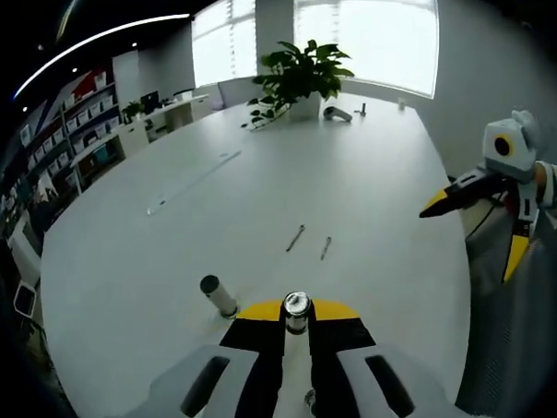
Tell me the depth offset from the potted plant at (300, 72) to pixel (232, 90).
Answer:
~71.8 centimetres
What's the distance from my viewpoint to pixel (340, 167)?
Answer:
~42.5 centimetres
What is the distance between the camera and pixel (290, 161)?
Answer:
~46.0 centimetres
